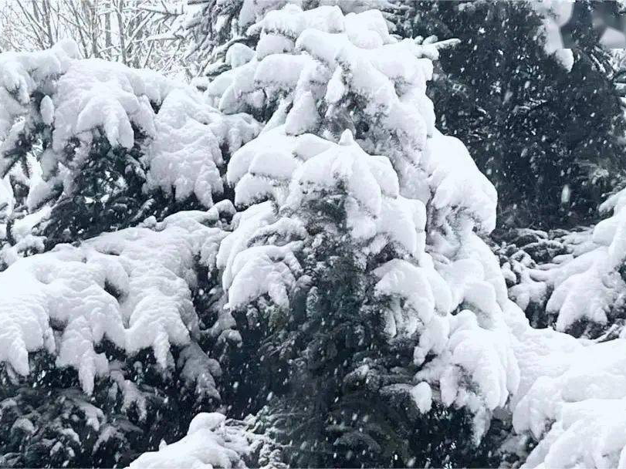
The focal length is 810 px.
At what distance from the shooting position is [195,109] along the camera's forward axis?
4.30 m

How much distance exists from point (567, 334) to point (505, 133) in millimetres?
1616

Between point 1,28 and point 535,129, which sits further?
point 1,28

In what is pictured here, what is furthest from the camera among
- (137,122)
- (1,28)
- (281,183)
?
(1,28)

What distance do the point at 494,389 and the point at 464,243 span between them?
818 millimetres

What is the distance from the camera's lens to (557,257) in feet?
15.6

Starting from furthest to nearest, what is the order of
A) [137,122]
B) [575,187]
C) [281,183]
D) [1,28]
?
[1,28] → [575,187] → [137,122] → [281,183]

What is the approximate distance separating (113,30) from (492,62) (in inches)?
441

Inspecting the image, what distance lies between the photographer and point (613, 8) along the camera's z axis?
17.5 feet

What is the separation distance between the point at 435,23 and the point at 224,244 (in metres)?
2.41

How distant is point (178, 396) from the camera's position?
13.3 ft

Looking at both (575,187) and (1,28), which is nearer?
(575,187)

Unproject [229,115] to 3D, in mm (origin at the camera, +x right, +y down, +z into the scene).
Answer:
(-465, -666, 4500)

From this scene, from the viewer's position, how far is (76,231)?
4.29 metres

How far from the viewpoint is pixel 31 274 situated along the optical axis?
3.62 m

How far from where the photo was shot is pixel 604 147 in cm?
520

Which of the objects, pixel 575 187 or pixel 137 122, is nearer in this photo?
pixel 137 122

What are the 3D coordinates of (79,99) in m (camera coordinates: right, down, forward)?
(-1.11, -0.64, 3.83)

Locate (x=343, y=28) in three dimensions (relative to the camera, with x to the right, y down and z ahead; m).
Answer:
(0.14, -0.95, 3.71)

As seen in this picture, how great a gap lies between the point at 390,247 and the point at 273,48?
1.31 m

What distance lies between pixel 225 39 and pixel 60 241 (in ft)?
6.91

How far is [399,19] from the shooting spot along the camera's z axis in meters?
5.22

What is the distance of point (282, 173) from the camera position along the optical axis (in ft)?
10.5
